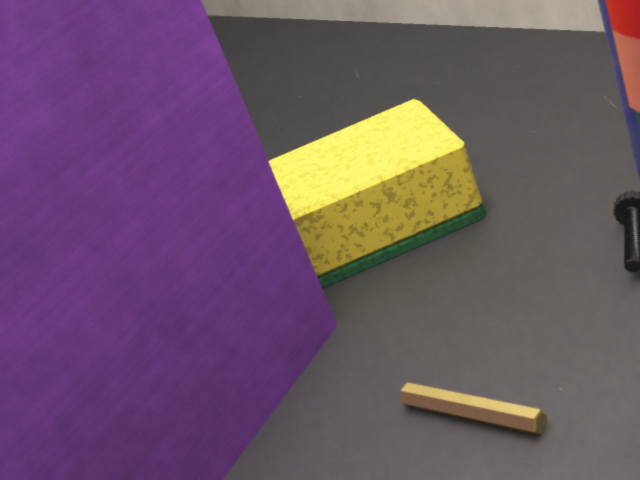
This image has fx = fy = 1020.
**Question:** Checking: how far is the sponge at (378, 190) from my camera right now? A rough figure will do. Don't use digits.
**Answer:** forty-four centimetres

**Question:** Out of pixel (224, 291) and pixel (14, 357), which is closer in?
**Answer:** pixel (14, 357)

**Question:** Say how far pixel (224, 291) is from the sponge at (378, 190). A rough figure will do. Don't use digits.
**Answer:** ten centimetres

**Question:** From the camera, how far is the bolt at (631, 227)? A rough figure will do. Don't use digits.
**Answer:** forty centimetres

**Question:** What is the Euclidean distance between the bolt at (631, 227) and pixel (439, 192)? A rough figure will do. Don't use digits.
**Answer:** nine centimetres

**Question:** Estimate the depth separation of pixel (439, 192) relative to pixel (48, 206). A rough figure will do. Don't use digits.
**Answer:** fourteen centimetres

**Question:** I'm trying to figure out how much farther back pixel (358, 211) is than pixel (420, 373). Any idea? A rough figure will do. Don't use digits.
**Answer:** seven centimetres

